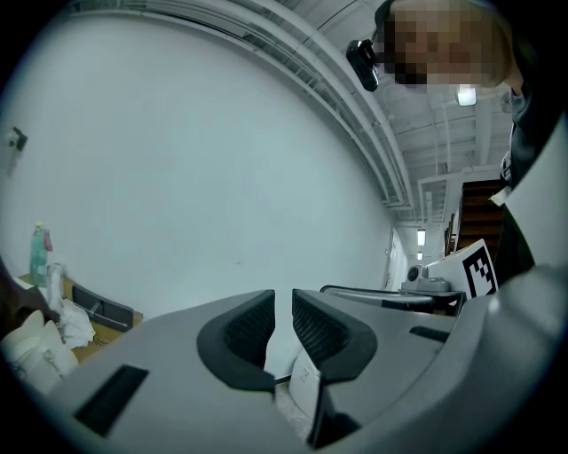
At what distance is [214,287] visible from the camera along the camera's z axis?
596mm

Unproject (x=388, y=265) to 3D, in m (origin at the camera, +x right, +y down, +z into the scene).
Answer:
(2.066, 0.793, 2.211)

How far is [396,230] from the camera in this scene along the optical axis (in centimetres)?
250.1

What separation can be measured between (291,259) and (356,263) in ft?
3.12

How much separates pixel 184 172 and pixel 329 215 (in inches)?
41.29

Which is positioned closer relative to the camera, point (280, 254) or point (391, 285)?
point (280, 254)

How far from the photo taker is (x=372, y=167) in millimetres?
1458

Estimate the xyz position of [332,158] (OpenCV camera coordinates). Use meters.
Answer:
(0.464, -0.644, 1.164)

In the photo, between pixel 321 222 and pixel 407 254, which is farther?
pixel 407 254

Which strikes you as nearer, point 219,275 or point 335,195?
point 219,275

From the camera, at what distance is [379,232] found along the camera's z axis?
6.050 ft

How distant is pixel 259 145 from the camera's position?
2.459 feet

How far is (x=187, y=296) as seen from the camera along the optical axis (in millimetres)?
521

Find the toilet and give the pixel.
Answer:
(302, 383)

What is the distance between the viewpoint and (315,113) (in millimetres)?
1068

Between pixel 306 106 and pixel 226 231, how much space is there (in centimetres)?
129.4

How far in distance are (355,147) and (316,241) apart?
136.5 cm

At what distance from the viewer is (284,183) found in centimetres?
84.9
